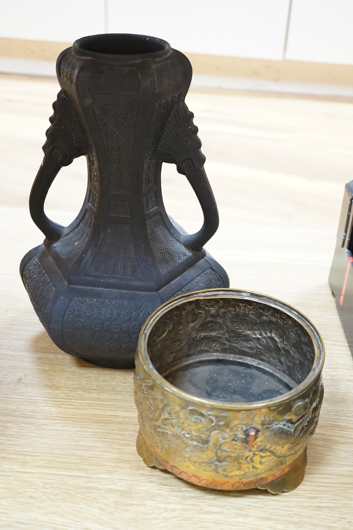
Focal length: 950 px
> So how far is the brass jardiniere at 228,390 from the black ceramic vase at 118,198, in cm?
around 22.9 cm
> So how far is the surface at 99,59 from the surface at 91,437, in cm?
around 37.6 cm
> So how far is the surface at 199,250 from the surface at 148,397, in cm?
around 26.0 cm
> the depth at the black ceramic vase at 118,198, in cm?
around 98.8 cm
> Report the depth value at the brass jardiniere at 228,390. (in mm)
around 961 mm
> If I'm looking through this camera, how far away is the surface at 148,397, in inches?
around 33.3 in
